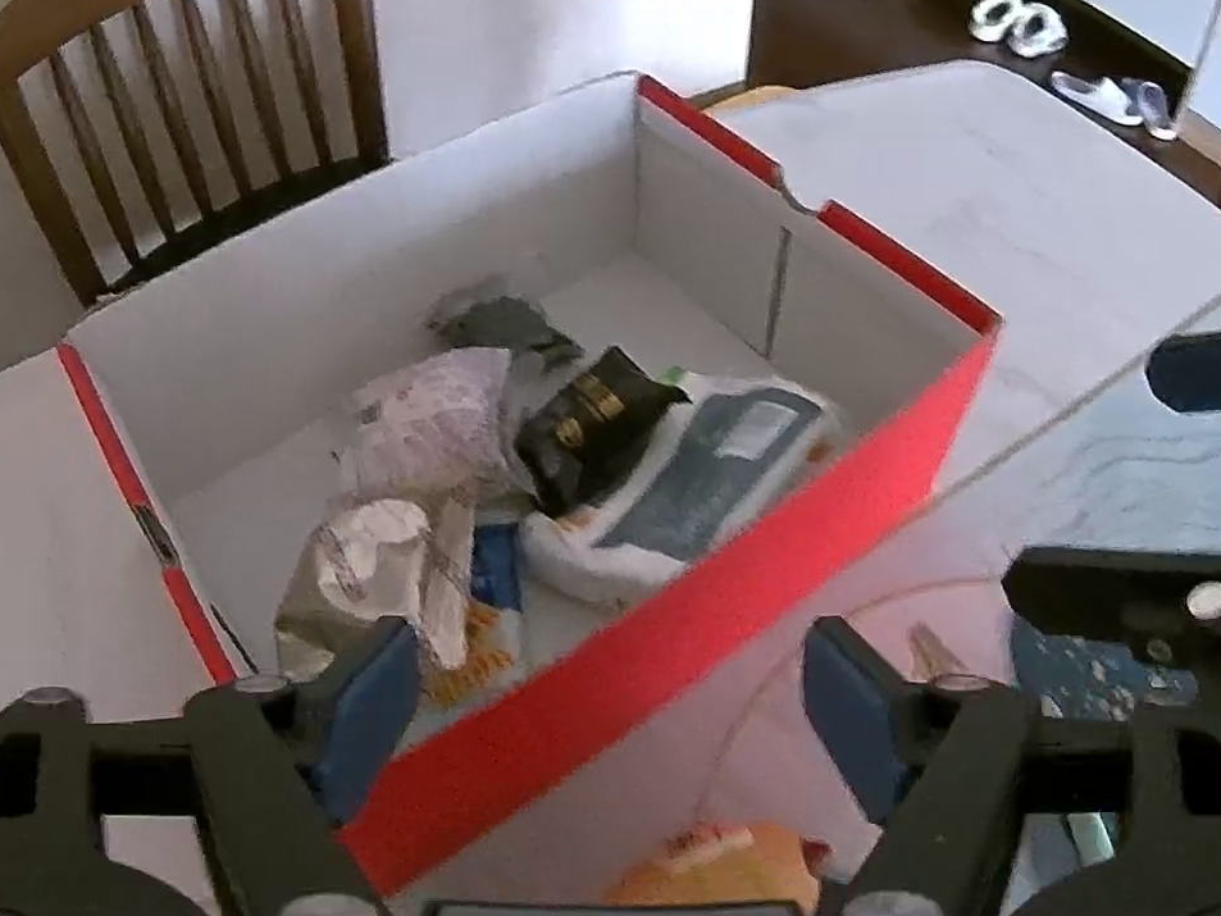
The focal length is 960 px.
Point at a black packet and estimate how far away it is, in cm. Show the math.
Position in the image: (597, 425)
Edges: (533, 486), (654, 379)
Size in pixels = sqrt((654 - 533)**2 + (486 - 379)**2) = 162 px
True size ~ 6.3 cm
Depth = focal length * true size / size in pixels = 960 * 6.3 / 162 = 37.3 cm
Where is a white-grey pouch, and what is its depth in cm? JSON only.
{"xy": [700, 477], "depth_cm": 35.4}
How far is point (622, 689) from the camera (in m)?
0.292
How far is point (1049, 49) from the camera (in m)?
2.172
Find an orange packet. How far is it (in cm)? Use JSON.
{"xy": [725, 861], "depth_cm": 26.3}
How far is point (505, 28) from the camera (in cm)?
120.1
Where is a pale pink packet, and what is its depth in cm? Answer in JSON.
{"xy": [437, 425], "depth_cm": 37.0}
